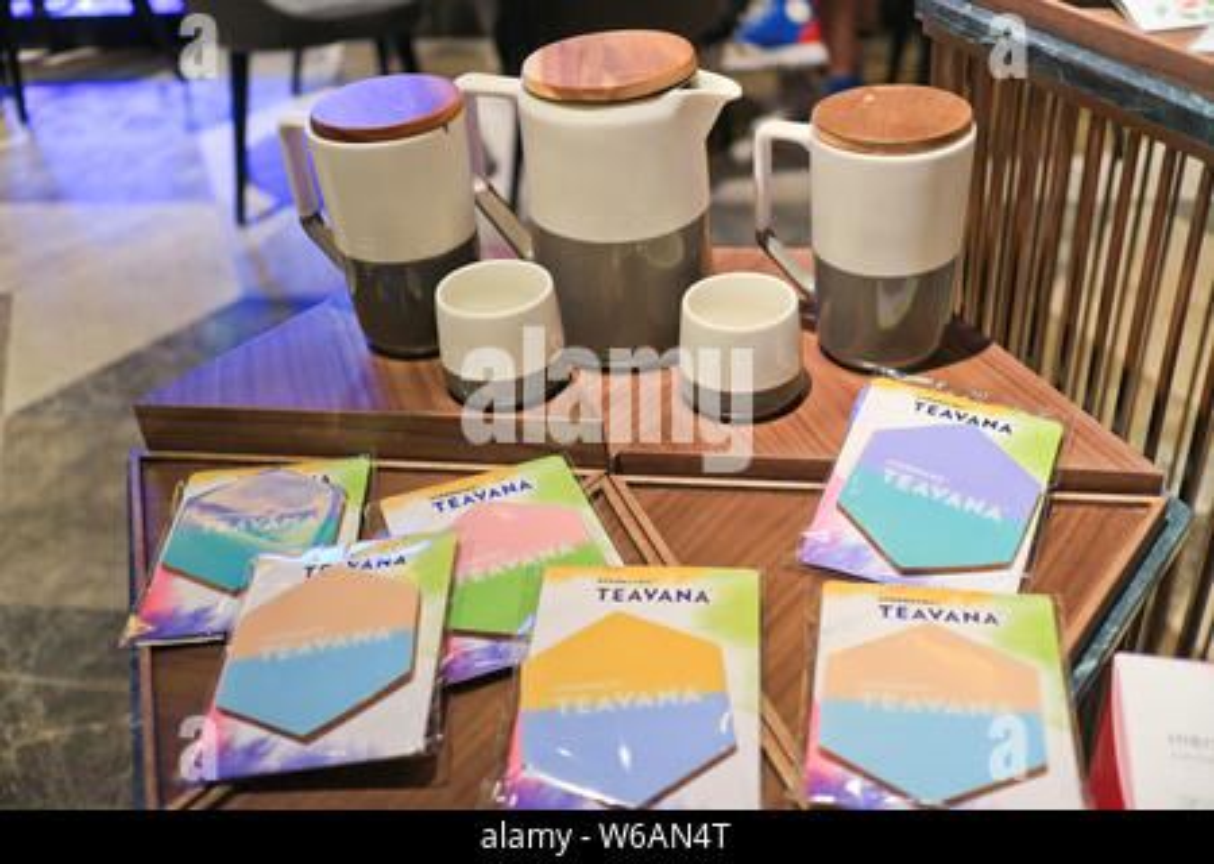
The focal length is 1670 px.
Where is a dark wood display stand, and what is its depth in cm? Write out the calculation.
Location: (624, 492)
Edges: (138, 525), (1166, 500)
Span in the image = sqrt((1166 - 138)**2 + (525 - 500)**2) = 1028 px
Physical span ~ 53.0 cm
Distance = focal length * physical span / span in the image = 1670 * 53.0 / 1028 = 86.1 cm
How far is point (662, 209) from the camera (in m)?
0.868
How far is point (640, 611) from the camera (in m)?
0.759
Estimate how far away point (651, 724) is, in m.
0.712
